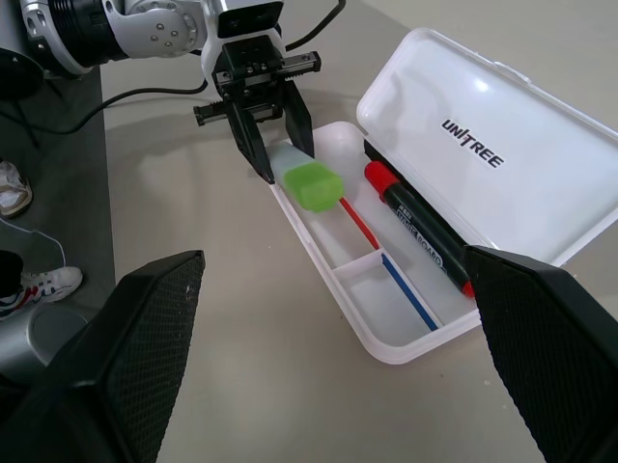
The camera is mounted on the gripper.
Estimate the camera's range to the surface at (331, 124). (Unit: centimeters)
31.4
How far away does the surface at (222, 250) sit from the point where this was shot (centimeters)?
26.8
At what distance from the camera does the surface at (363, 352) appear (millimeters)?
225
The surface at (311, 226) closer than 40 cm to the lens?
Yes
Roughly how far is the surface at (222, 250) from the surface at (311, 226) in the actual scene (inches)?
2.5
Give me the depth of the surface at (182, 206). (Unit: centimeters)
29.7
